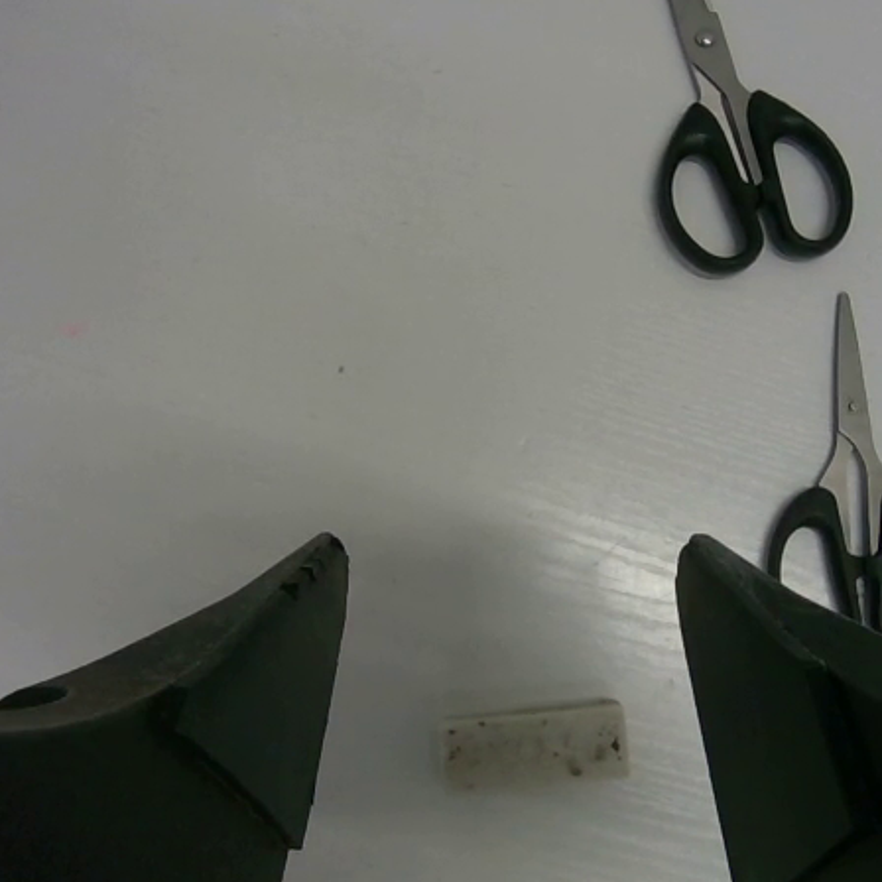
* **tool tip to the white eraser at (x=534, y=739):** 9.5 cm
